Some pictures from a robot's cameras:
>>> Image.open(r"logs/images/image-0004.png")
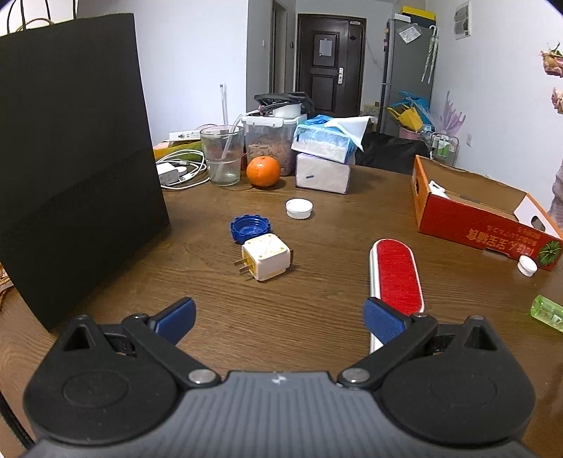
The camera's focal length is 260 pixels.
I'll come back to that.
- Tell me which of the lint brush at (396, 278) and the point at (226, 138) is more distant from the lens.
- Of the lint brush at (396, 278) and the point at (226, 138), the one farther from the camera is the point at (226, 138).
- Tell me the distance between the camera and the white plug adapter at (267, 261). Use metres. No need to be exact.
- From where the picture was taken, the white plug adapter at (267, 261) is about 0.3 metres away.
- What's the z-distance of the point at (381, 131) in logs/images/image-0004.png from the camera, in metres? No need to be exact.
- The point at (381, 131) in logs/images/image-0004.png is at a depth of 2.8 metres.
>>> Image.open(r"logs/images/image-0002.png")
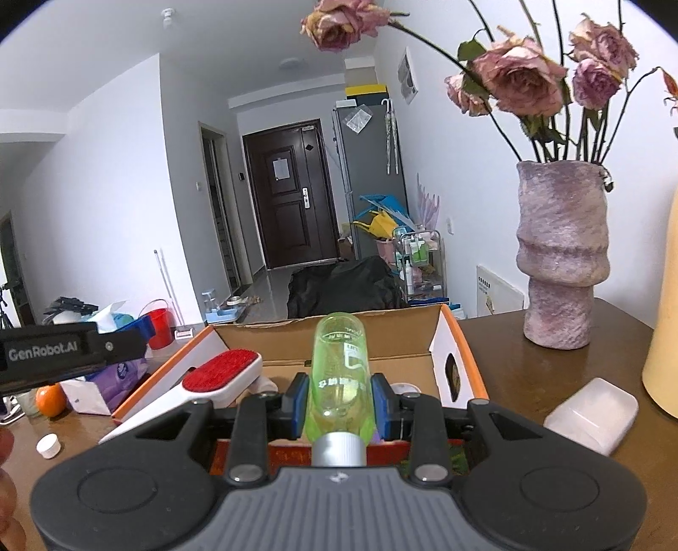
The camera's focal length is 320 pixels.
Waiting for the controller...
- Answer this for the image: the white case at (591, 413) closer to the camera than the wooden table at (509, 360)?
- yes
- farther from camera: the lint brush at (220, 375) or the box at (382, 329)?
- Of the two, the lint brush at (220, 375) and the box at (382, 329), the farther is the box.
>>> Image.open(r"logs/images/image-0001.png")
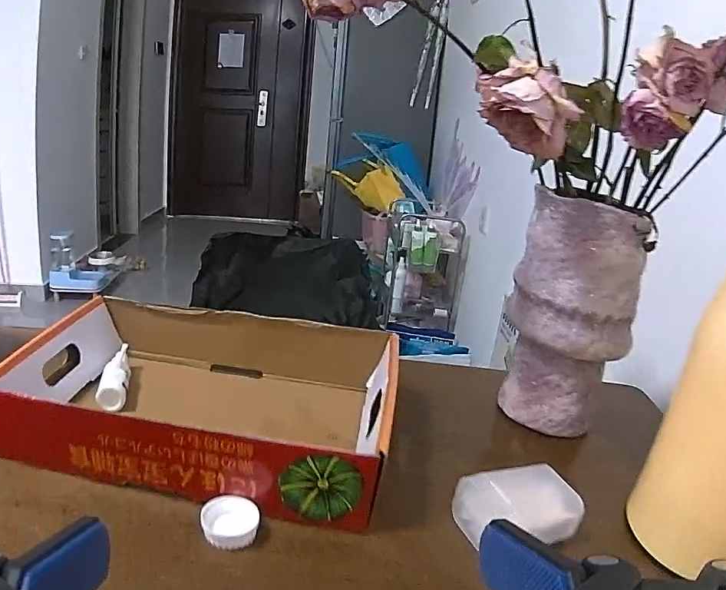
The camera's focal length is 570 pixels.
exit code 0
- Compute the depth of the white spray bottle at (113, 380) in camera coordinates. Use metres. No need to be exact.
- The z-distance from the camera to the white spray bottle at (113, 380) is 0.5 metres.
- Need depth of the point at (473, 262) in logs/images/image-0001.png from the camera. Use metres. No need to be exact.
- The depth of the point at (473, 262) in logs/images/image-0001.png is 2.1 metres.
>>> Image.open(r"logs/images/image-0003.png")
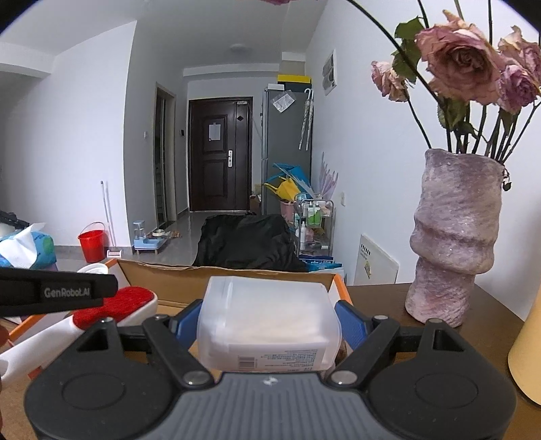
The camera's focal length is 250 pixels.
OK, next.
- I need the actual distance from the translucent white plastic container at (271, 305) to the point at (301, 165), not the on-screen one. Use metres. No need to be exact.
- Going straight from the translucent white plastic container at (271, 305) to the point at (301, 165) covers 2.9 metres.
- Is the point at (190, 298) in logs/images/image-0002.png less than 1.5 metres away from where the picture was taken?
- no
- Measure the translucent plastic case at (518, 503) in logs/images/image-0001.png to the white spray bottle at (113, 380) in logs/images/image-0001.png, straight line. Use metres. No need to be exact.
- Measured point to point, the translucent plastic case at (518, 503) in logs/images/image-0001.png and the white spray bottle at (113, 380) in logs/images/image-0001.png are 0.4 metres apart.
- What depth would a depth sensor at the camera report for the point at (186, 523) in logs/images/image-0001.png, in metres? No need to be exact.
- The distance from the camera to the point at (186, 523) in logs/images/image-0001.png is 0.4 metres.
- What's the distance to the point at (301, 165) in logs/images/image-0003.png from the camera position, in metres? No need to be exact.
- The estimated depth of the point at (301, 165) in logs/images/image-0003.png from the camera is 2.8 metres.
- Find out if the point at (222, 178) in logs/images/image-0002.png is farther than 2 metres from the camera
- yes
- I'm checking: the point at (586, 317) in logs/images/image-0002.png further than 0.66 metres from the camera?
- no
